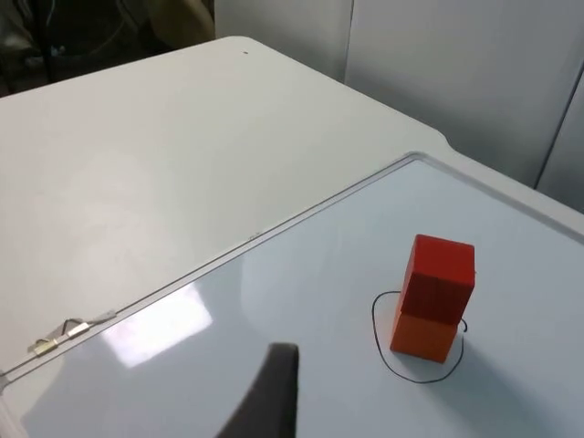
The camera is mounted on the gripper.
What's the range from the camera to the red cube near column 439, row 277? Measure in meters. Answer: The red cube near column 439, row 277 sits about 0.440 m away.
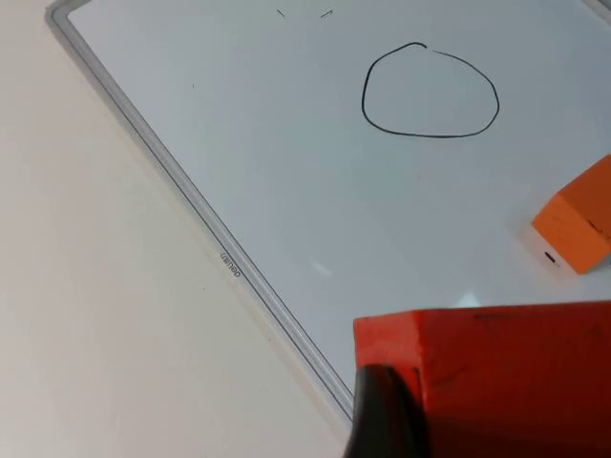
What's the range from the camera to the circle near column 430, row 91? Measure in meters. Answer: The circle near column 430, row 91 sits about 0.474 m away.
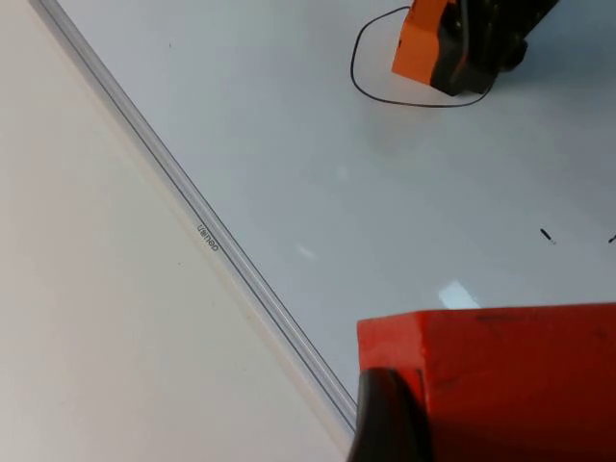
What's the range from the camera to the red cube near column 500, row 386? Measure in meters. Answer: The red cube near column 500, row 386 sits about 0.106 m away.
